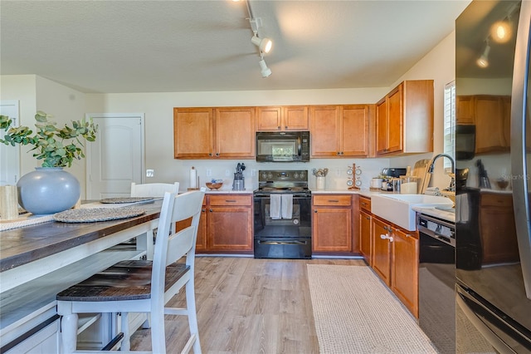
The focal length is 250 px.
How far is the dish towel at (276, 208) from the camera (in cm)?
328.5
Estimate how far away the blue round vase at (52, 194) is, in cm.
116.8
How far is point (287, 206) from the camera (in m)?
3.279
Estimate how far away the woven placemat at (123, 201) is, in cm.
170.7
